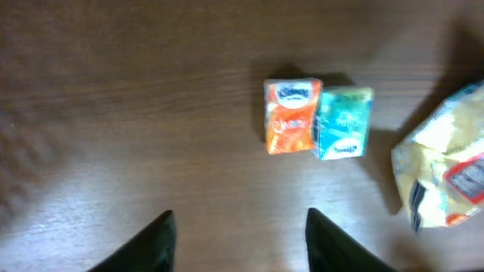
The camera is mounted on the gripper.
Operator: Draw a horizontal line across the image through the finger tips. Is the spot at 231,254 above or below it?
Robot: below
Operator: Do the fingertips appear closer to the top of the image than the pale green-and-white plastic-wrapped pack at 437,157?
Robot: no
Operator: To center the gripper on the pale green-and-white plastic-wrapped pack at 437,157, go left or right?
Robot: right
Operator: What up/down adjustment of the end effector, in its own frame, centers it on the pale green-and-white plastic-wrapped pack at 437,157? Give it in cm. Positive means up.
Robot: -7.8
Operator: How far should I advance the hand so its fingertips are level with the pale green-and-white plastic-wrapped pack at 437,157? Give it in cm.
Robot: 17.8
